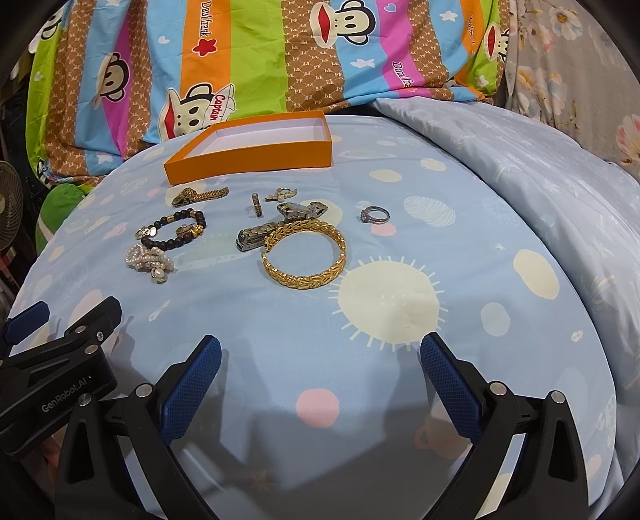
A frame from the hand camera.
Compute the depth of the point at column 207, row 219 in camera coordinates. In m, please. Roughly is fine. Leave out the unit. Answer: 0.20
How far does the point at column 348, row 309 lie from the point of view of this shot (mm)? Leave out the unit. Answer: 138
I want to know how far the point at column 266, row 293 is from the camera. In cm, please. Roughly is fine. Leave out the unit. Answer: 15
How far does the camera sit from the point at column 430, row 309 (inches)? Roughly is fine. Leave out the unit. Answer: 5
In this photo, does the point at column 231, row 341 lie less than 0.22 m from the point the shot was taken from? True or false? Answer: True.
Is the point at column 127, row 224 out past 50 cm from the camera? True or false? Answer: False.
